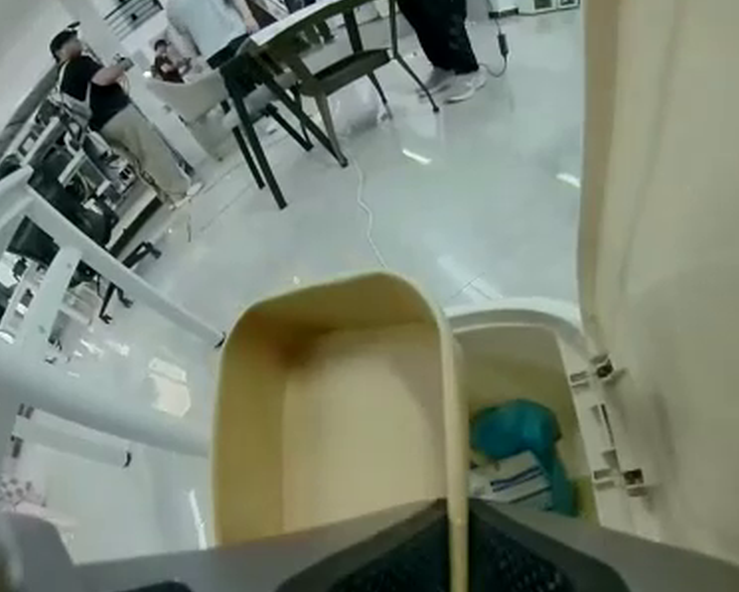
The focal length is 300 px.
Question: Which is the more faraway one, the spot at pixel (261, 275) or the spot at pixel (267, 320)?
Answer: the spot at pixel (261, 275)

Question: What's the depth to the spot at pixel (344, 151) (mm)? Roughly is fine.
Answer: Close to 1587 millimetres.

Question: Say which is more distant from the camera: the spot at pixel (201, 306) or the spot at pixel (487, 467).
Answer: The spot at pixel (201, 306) lies farther out.

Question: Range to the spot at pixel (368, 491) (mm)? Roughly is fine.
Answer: Around 122 millimetres.

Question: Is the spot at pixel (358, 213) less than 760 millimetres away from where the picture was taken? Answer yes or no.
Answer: No

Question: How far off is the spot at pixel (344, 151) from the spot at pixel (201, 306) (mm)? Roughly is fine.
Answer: It's about 1012 millimetres.

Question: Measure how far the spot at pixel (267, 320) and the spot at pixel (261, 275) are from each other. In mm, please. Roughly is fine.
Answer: Roughly 1144 millimetres.

